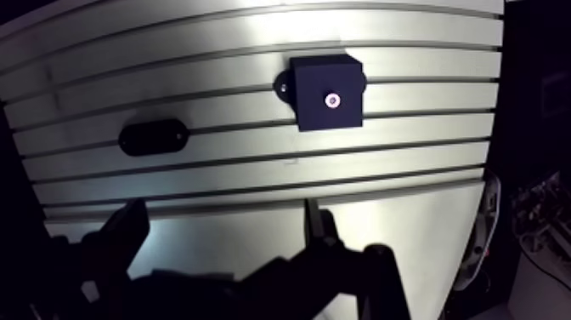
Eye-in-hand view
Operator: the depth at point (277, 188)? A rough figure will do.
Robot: Roughly 49 centimetres from the viewpoint.
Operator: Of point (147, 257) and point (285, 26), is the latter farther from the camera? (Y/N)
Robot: N
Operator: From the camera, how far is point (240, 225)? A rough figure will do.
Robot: Roughly 50 centimetres.
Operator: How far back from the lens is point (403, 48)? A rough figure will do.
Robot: I'd say 39 centimetres.
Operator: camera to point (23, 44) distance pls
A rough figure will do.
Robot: Somewhere near 34 centimetres.
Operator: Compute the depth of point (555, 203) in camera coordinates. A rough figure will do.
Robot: That's 153 centimetres.
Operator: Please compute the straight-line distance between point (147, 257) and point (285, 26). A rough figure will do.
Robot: The distance is about 43 centimetres.
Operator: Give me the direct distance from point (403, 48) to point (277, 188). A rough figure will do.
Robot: Somewhere around 27 centimetres.
